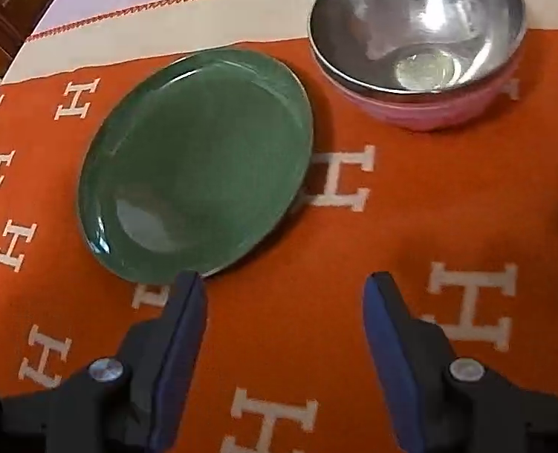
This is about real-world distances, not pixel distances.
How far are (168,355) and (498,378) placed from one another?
6.5 cm

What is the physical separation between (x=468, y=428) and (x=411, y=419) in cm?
1.2

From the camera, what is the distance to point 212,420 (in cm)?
23.2

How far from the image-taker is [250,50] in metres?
0.299

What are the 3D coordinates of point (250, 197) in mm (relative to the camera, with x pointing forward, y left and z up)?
(270, 17, 17)

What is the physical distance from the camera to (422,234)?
0.764 ft

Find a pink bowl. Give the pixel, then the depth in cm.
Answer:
(420, 36), 24.0 cm

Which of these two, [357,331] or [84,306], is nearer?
[357,331]

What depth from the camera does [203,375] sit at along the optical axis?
0.244m

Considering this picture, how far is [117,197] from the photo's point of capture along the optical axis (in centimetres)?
30.7

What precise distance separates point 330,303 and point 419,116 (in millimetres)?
106

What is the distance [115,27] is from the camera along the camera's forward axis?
416 mm

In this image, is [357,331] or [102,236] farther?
[102,236]

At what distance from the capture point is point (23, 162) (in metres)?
0.381

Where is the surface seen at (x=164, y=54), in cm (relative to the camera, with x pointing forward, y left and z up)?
(36.6, 10.1, 14.8)

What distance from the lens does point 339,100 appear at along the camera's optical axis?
0.284 meters

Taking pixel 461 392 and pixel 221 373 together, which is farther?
pixel 221 373
